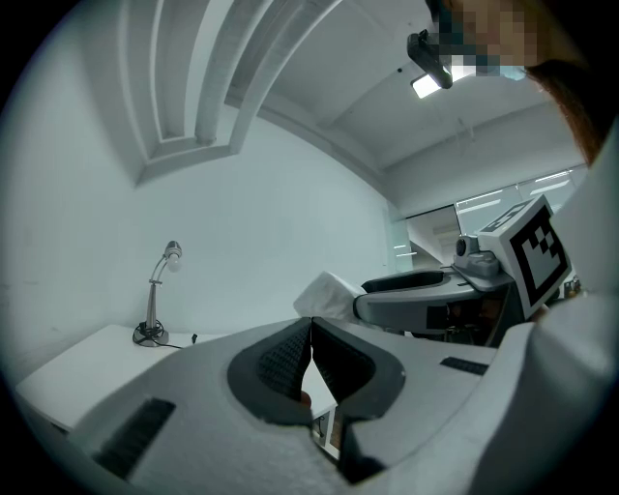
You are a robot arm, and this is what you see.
Query: Estimate the true distance between the surface at 327,213 and the surface at 348,113.
Options: 5.7 ft | 3.1 ft
Result: 5.7 ft
Query: From this vantage point, how far off is the surface at 398,175?
Options: 5.4 ft | 7.9 ft
Result: 7.9 ft
Query: I'm wondering how far the surface at 193,193 is from the surface at 398,175.
Options: 10.3 ft | 6.9 ft | 15.2 ft
Result: 10.3 ft
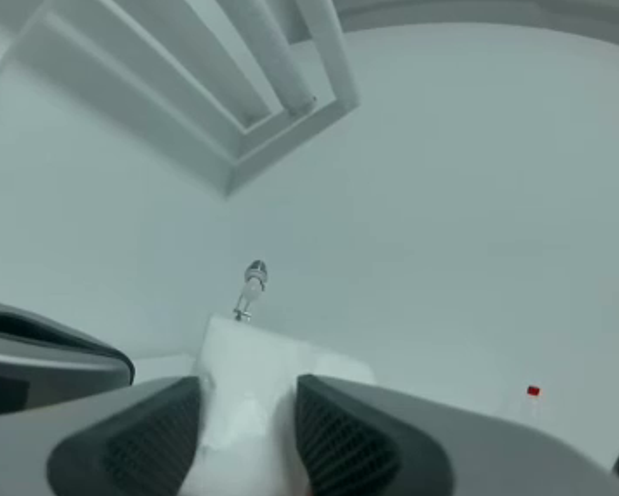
Query: Estimate the true distance between the surface at 281,437 and the surface at 91,401.
Options: 0.2 ft | 0.3 ft
Result: 0.3 ft
Query: From this vantage point, how far off is the surface at 104,332?
Options: 2.0 ft | 1.1 ft
Result: 2.0 ft
Query: I'm wondering how far the surface at 285,351 is from the surface at 260,174.
Options: 3.4 ft | 1.9 ft
Result: 3.4 ft
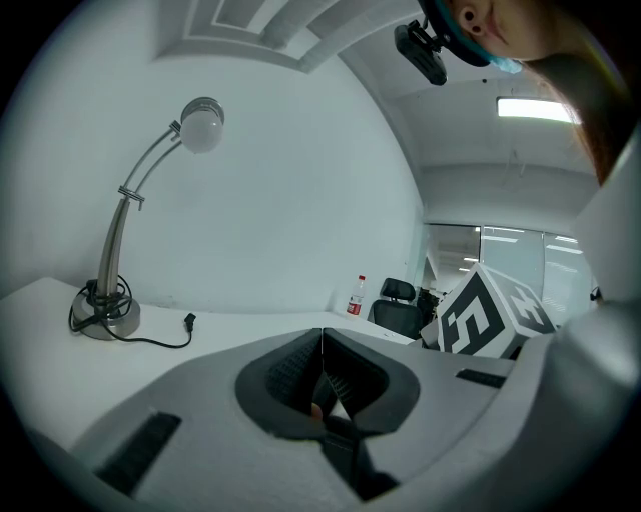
Query: Estimate the true distance between the surface at 332,174 and the surface at 211,230.
Options: 1.8 ft | 4.0 ft
Result: 1.8 ft
Query: From this vantage point, how far off is the surface at 229,148?
Options: 2.2 ft | 1.2 ft
Result: 1.2 ft
Query: I'm wondering how far the surface at 423,189 is from the surface at 266,221.
Options: 2.5 ft | 9.6 ft | 18.6 ft | 4.9 ft
Result: 9.6 ft
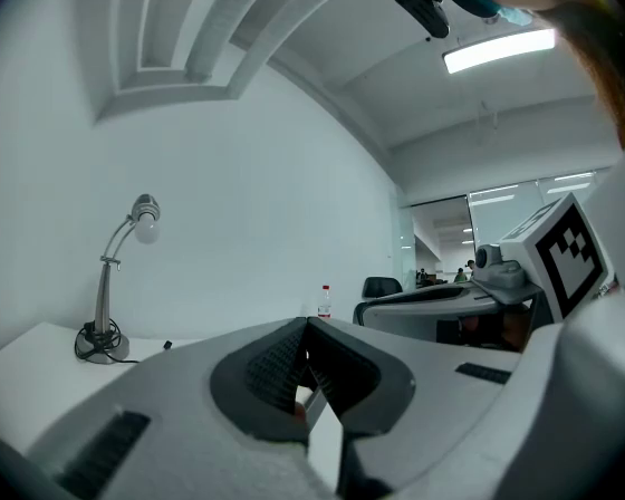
Query: Estimate the true distance between the surface at 338,84 and the surface at 208,325.
Options: 15.3 ft | 28.3 ft | 4.4 ft | 8.2 ft
Result: 8.2 ft
Query: From this vantage point, how far off is the surface at 170,319?
Options: 3.1 ft | 1.5 ft
Result: 1.5 ft
Query: I'm wondering how far the surface at 170,319 is from the surface at 169,241.
Options: 0.5 ft | 0.9 ft
Result: 0.9 ft
